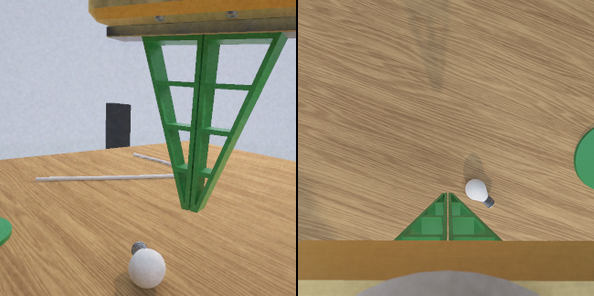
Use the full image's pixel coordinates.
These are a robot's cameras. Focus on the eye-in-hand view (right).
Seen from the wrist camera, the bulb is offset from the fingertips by 3 cm to the right.
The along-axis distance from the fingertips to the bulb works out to 4 cm.
